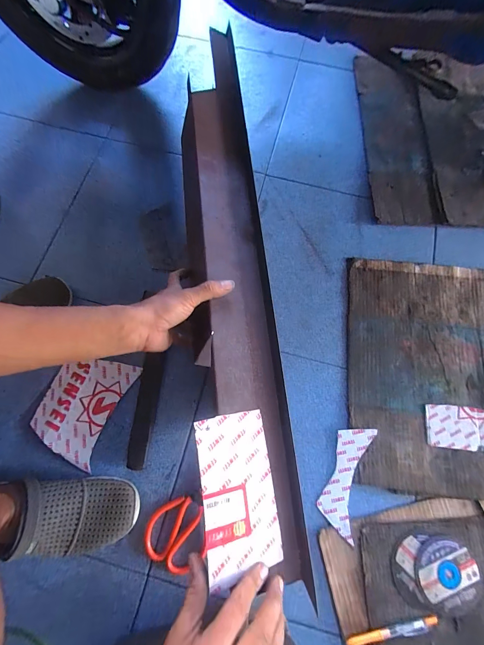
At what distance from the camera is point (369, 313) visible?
22.42 inches

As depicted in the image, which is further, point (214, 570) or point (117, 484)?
point (117, 484)

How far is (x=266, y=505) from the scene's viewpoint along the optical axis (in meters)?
0.317

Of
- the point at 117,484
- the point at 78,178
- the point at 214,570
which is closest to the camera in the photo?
the point at 214,570

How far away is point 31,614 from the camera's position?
0.433 meters

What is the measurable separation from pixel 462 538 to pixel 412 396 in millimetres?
226

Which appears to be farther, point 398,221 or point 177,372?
point 398,221

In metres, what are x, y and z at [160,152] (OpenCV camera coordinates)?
(-0.198, -0.413, 0.695)

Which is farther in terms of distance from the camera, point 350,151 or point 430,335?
point 350,151

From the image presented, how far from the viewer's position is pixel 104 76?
2.370 ft

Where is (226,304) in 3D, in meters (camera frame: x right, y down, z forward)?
(-0.021, -0.023, 0.374)

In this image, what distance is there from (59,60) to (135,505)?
3.376ft

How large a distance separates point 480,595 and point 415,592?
0.341 feet

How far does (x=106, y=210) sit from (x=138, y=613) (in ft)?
2.491

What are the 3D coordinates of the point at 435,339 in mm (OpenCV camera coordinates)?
(376, 34, 555)

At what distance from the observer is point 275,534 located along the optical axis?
1.028 ft

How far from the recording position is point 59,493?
0.433 metres

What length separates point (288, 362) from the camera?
0.544 m

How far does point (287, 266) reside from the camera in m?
0.601

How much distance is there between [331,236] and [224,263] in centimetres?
33.4

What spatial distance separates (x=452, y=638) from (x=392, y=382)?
378 mm

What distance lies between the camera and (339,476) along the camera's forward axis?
0.486 meters

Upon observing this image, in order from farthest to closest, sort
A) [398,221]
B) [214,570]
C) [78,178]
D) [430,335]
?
[78,178] > [398,221] > [430,335] > [214,570]
